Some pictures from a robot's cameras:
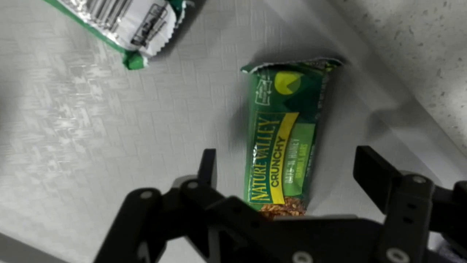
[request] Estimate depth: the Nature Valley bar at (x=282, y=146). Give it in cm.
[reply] 16.0
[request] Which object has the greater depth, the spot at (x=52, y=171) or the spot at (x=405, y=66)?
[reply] spot at (x=52, y=171)
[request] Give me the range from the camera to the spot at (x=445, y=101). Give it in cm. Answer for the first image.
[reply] 17.5
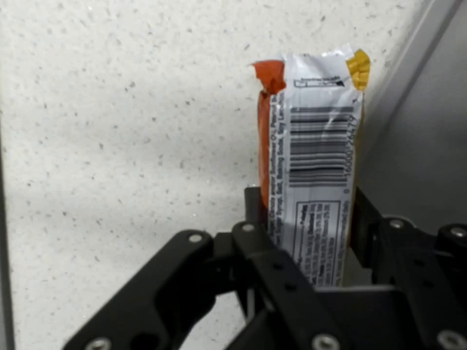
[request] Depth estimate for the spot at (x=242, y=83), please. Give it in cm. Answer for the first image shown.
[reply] 16.4
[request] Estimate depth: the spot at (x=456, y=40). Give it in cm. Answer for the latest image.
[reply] 17.5
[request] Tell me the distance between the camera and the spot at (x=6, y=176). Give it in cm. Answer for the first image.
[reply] 19.2
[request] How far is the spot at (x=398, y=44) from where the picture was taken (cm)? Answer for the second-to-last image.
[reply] 15.8
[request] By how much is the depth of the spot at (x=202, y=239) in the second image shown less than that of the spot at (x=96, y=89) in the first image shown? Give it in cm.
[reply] 4.4
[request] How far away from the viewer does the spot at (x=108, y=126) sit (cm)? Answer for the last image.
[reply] 20.2
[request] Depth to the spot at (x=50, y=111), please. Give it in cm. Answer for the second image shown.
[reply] 20.0
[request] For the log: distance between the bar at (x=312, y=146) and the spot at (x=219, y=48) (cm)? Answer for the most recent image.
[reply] 8.0
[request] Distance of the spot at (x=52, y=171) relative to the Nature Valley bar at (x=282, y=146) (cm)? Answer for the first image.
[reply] 16.4
